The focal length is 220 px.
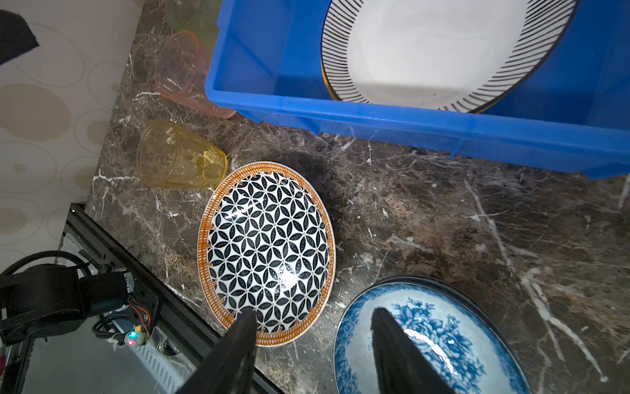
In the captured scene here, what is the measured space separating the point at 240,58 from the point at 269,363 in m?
0.357

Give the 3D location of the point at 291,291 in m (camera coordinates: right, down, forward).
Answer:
(-0.029, 0.112, 0.274)

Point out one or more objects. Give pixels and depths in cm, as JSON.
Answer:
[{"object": "plastic bin", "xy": [374, 119], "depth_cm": 16.3}, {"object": "table", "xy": [442, 222], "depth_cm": 22.4}]

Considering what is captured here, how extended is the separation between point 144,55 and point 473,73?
61.5 centimetres

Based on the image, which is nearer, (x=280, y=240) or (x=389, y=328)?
(x=389, y=328)

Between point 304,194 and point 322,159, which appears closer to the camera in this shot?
point 304,194

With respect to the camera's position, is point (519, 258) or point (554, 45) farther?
point (519, 258)

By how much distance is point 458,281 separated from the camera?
0.702ft

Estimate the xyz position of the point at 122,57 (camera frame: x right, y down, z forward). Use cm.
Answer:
(-47.6, -31.8, 54.4)

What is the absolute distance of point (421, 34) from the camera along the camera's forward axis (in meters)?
0.236

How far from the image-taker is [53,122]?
482 mm

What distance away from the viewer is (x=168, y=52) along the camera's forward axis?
0.971 ft

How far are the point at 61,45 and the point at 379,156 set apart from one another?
0.685 meters

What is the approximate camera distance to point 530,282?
7.60 inches

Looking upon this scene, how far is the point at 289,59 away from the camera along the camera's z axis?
0.314 metres

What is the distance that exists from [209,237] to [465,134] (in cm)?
31.3

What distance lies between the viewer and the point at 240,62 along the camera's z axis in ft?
0.855

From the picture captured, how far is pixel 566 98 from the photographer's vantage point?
0.192 meters
